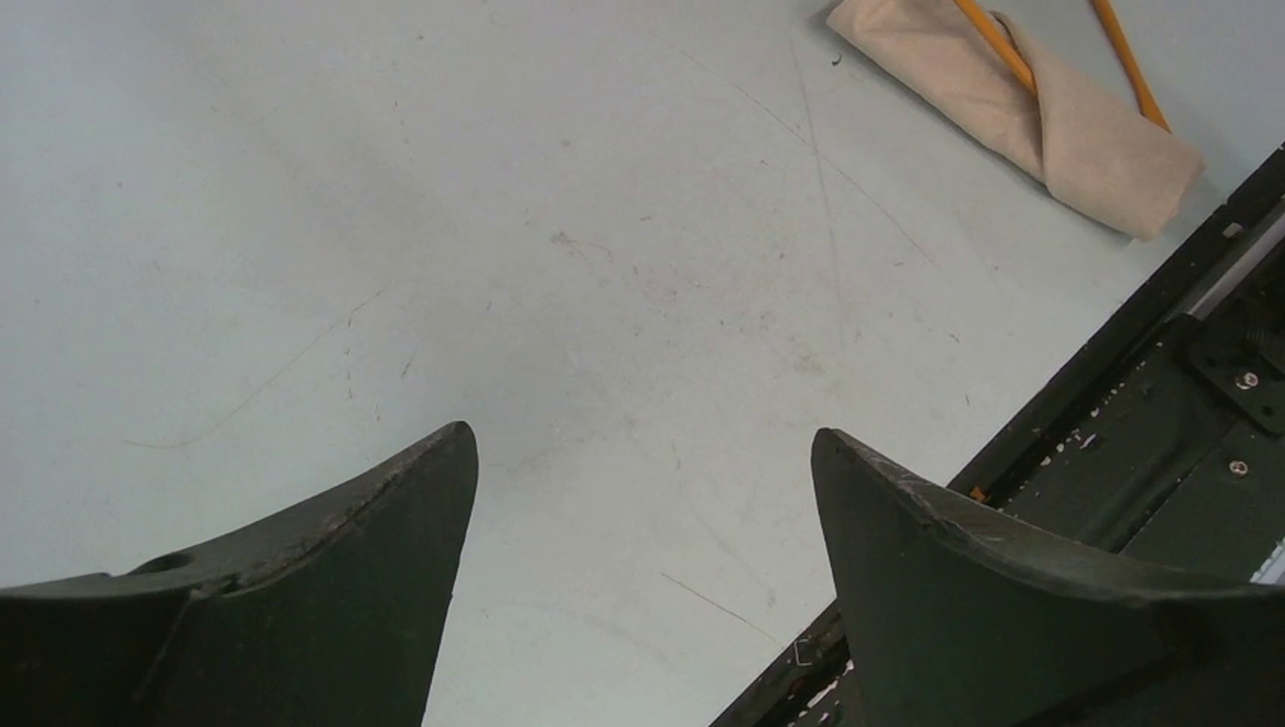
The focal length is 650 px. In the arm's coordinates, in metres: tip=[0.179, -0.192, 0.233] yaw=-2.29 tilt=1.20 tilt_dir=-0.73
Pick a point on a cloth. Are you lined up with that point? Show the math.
Cloth: pixel (1113, 165)
Spot straight below the gripper: (628, 526)
Error right in the picture ≈ 0.312 m
Error up in the picture ≈ 0.224 m
Picture right, in the arm's axes = (cos(yaw), sin(yaw)) = (cos(-2.29), sin(-2.29)) = (-0.659, -0.752)
Picture up, in the arm's axes = (-sin(yaw), cos(yaw)) = (0.752, -0.659)
Move = error right × picture right + error up × picture up = 0.312 × (-0.659, -0.752) + 0.224 × (0.752, -0.659) = (-0.037, -0.382) m
Target = tip + move = (0.179, -0.192) + (-0.037, -0.382) = (0.142, -0.574) m
Length of the move = √((-0.037)² + (-0.382)²) = 0.384 m
Lined up (within 0.02 m)? 0.384 ≥ 0.02, so no
